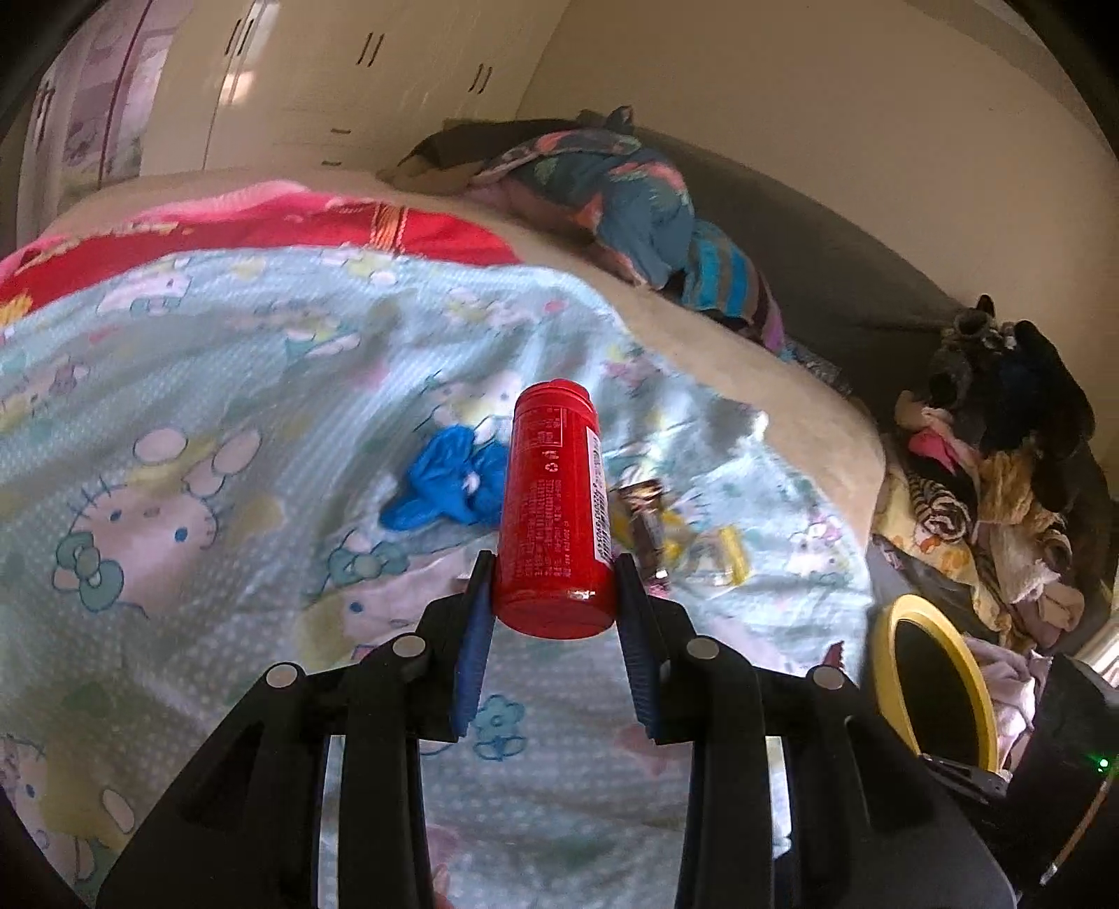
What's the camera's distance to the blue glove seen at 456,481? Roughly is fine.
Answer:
23 cm
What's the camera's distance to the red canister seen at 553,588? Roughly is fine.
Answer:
10 cm
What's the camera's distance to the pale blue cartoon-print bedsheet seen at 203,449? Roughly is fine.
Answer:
17 cm
